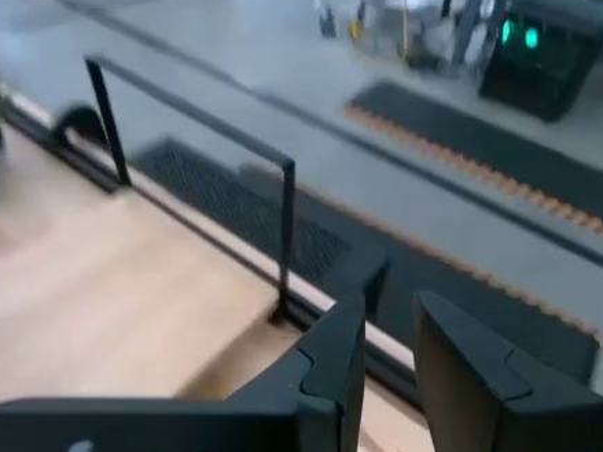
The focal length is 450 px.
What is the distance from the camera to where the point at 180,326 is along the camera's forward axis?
34.8 cm

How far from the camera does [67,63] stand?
255.1cm

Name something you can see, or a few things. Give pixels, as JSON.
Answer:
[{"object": "black rail", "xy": [203, 118]}]

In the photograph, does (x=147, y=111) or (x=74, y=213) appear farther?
(x=147, y=111)

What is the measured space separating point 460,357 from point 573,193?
2.271 metres

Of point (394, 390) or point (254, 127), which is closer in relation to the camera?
point (394, 390)

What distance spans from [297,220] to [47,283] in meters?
0.557

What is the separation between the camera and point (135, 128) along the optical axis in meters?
2.160

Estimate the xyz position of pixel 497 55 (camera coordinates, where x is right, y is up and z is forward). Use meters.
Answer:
(1.117, 0.970, 2.434)

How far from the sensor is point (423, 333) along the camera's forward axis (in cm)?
9.0

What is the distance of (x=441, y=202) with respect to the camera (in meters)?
1.870

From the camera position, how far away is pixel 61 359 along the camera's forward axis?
0.326m

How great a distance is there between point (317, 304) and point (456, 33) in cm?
295.5

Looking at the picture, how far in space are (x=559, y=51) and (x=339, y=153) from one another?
4.371 ft

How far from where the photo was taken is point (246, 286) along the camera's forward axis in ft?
1.234

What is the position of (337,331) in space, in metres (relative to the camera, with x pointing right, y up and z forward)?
(0.007, -0.019, 0.080)

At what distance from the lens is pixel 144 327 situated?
34.6cm

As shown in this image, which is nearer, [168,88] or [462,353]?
[462,353]
